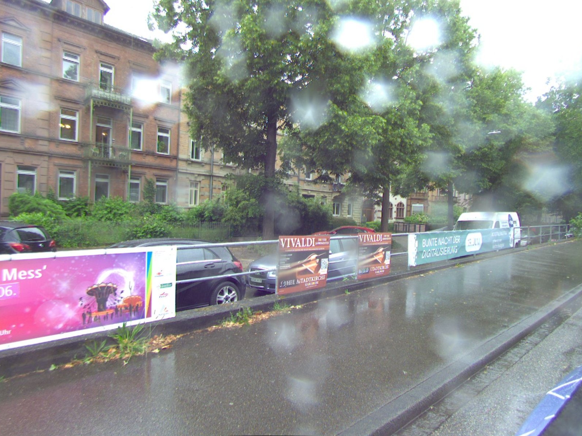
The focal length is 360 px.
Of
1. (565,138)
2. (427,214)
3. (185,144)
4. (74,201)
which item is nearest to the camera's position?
(74,201)

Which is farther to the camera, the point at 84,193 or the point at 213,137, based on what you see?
the point at 84,193

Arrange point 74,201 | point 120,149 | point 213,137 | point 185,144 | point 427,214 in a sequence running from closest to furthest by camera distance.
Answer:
point 213,137 < point 74,201 < point 120,149 < point 185,144 < point 427,214

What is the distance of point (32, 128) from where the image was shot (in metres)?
20.2

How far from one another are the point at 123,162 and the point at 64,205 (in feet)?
13.9

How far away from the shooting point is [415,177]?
3297 centimetres

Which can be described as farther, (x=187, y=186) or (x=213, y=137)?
(x=187, y=186)

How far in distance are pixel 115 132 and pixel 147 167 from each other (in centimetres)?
303

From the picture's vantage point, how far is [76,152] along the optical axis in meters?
22.0

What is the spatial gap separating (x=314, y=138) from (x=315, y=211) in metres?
14.9

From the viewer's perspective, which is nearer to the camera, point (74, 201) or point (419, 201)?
point (74, 201)

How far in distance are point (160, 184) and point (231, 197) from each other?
7073 millimetres

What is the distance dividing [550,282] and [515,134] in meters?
24.7

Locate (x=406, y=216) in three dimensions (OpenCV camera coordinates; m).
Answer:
(16.59, -0.28, 53.21)

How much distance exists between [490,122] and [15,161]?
32.2 meters

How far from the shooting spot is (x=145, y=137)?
25081mm

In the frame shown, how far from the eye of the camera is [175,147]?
2678 centimetres

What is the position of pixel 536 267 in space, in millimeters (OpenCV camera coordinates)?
(6270, 1214, 9645)

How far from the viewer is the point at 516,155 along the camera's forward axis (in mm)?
29802

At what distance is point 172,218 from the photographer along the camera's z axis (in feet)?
75.4

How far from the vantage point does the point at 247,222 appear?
22.8 m

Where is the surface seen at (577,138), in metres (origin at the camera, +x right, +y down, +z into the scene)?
(25.10, -6.77, 33.26)

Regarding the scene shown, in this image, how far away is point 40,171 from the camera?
20.6m
